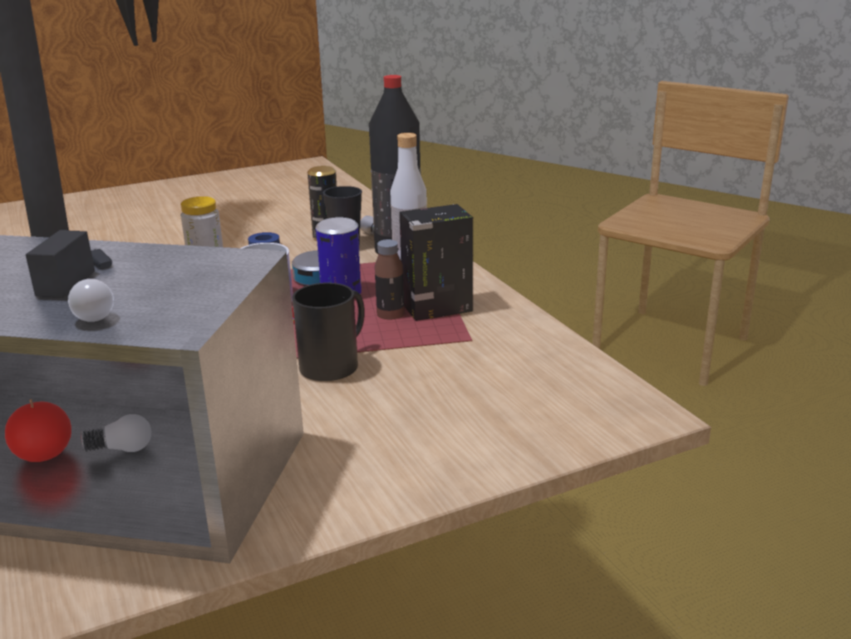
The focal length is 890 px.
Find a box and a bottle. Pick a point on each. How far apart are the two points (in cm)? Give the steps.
Box: at (60, 263), depth ~ 88.2 cm
Bottle: at (389, 281), depth ~ 134.3 cm
Gap in the image plane ~ 30.6 cm
Depth gap = 134.3 - 88.2 = 46.1 cm
Distance = sqrt(gap in the image plane**2 + depth gap**2) = sqrt(30.6**2 + 46.1**2) = 55.3 cm
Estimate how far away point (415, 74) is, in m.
5.474
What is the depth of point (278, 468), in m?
1.014
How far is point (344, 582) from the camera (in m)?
2.088
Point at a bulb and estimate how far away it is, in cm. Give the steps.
Pixel: (119, 435)
Edges: (81, 433), (150, 433)
Span in the image = 150 - 81 = 69 px
Physical span ~ 7.7 cm
Distance from the camera = focal length * physical span / span in the image = 890 * 7.7 / 69 = 99.3 cm
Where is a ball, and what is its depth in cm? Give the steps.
Pixel: (91, 300)
Edges: (76, 285), (106, 315)
Span in the image = sqrt((106 - 76)**2 + (315 - 285)**2) = 42 px
Physical span ~ 3.9 cm
Distance from the camera = focal length * physical span / span in the image = 890 * 3.9 / 42 = 82.6 cm
